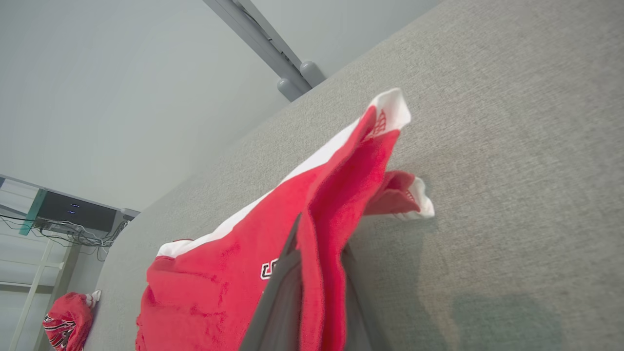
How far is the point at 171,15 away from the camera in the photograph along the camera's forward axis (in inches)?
17.57

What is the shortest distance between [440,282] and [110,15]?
0.667 m

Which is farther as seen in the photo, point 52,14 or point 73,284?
point 73,284

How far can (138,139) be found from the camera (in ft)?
2.317

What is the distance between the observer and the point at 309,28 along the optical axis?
0.487 meters

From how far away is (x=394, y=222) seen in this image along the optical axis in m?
0.157

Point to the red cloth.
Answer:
(337, 204)

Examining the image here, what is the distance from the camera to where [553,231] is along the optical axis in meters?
0.111

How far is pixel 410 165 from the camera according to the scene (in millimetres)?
166

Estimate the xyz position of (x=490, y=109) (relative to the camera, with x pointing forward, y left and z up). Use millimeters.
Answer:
(150, -113, 55)

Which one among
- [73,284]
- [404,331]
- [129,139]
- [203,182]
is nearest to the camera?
[404,331]

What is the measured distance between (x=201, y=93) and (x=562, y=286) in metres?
0.695

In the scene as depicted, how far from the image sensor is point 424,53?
0.205m

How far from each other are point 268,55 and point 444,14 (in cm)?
41.6

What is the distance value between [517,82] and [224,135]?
0.711 m

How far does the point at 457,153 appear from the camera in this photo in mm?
151

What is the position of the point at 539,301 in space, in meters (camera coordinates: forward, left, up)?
(0.105, -0.103, -0.048)

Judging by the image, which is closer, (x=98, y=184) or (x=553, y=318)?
(x=553, y=318)
